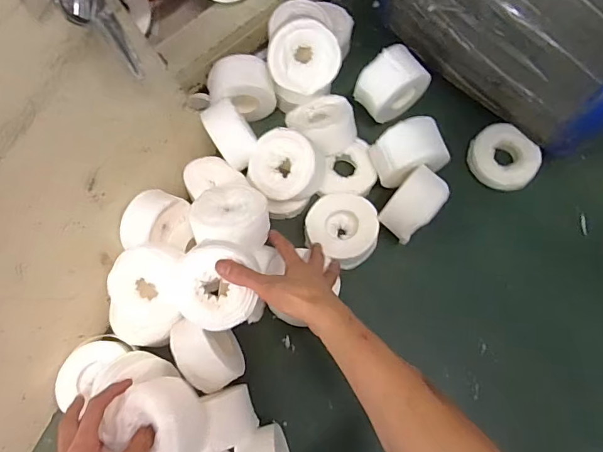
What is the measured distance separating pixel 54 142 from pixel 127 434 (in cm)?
31.6

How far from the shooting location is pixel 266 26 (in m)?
0.681

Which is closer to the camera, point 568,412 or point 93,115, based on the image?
point 93,115

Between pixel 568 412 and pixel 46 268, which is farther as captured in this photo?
pixel 568 412

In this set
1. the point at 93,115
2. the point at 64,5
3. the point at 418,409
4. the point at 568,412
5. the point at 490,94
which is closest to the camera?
the point at 418,409

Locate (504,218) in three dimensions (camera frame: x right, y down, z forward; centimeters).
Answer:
(29.9, -1.1, 64.0)

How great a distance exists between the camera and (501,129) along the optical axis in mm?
670

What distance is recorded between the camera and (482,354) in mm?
592

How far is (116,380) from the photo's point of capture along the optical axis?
1.604ft

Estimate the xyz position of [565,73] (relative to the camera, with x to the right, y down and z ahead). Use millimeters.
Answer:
(323, -186, 533)

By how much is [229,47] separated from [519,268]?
0.537 metres

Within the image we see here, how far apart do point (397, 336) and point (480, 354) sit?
0.116 m

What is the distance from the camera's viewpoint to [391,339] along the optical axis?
2.157 feet

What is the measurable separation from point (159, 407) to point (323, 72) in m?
0.469

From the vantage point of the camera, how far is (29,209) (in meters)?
0.447

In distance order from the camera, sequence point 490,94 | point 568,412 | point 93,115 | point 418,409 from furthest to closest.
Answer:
point 490,94 → point 568,412 → point 93,115 → point 418,409

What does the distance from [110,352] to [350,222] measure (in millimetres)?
367

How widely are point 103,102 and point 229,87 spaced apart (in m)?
0.202

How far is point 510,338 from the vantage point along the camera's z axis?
0.602 metres

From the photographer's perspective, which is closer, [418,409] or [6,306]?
[418,409]

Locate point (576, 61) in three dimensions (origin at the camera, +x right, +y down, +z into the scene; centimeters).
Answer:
(32.4, -19.3, 51.1)

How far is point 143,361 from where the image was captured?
20.58 inches

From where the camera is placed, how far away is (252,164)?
604 mm
